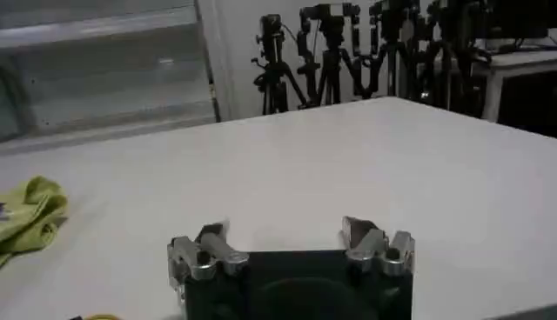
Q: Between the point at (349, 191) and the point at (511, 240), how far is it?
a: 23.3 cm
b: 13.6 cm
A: b
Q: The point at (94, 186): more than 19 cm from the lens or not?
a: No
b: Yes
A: b
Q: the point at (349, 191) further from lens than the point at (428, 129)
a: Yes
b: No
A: b
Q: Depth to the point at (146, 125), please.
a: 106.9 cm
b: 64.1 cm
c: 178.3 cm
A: a
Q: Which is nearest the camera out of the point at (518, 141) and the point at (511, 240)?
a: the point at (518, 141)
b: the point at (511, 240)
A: b
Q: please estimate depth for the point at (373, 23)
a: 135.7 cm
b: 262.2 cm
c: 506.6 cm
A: a
